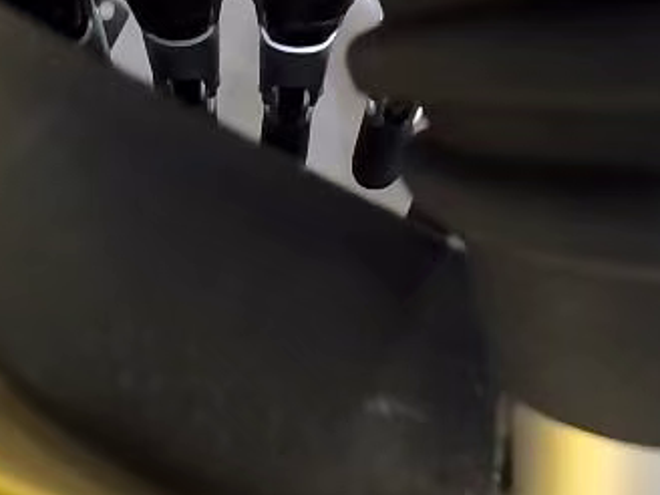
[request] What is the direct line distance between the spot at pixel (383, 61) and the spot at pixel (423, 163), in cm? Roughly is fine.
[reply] About 1 centimeter
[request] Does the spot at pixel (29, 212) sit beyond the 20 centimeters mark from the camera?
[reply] No
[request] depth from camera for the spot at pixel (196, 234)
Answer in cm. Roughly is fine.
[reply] About 9 centimeters
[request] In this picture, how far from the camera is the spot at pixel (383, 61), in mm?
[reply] About 67 millimeters
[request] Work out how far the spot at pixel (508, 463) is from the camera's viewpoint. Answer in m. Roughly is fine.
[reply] About 0.08 meters
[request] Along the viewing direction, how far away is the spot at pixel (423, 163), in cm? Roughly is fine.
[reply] About 7 centimeters
